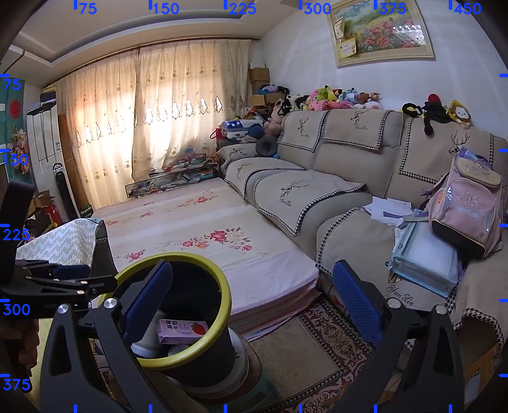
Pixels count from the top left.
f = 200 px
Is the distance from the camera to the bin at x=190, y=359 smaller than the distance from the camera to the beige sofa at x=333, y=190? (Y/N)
Y
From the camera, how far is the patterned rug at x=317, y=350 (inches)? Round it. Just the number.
26
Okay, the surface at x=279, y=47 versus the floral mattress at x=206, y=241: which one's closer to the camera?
floral mattress at x=206, y=241
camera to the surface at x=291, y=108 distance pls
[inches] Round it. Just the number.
81
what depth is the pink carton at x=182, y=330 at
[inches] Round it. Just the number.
13
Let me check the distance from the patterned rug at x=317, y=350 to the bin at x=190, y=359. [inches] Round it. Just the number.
30
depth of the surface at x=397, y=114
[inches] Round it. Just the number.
36
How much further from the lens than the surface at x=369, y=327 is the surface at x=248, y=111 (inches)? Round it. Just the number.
98
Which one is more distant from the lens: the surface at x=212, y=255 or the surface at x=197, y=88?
surface at x=197, y=88
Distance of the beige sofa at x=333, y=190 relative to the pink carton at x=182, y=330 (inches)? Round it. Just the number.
38
